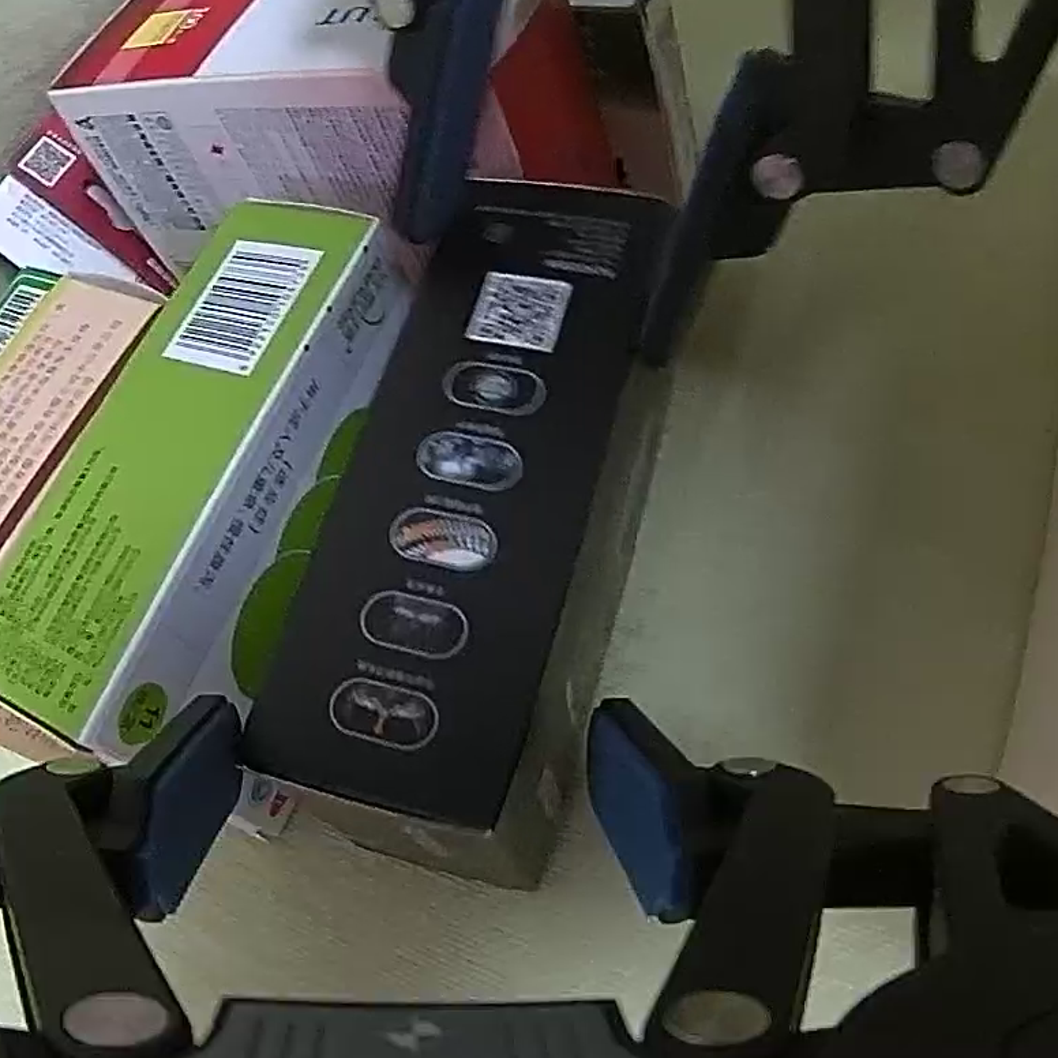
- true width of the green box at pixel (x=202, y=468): 4.7 cm
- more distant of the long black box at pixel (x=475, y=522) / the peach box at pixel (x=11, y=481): the peach box
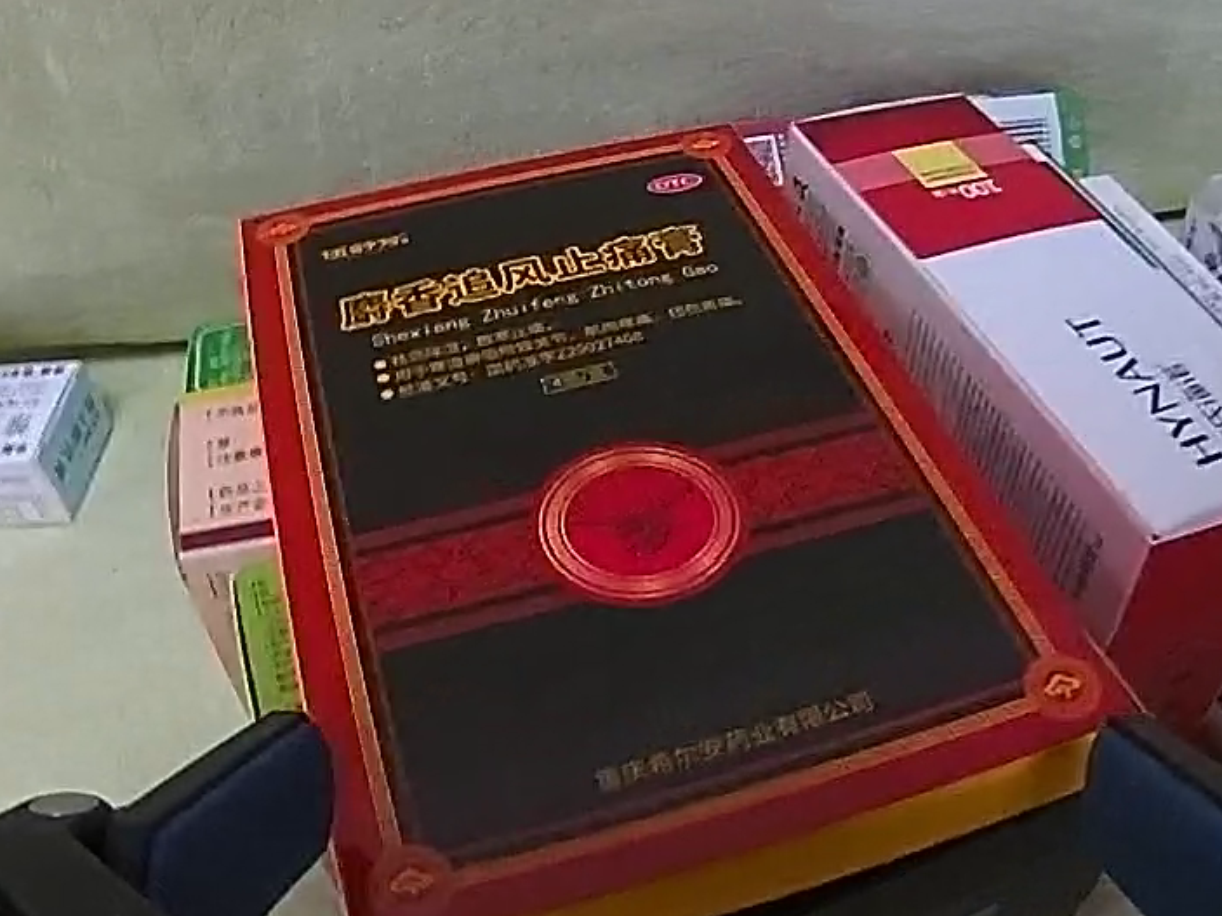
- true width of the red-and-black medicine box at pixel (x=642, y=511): 10.7 cm
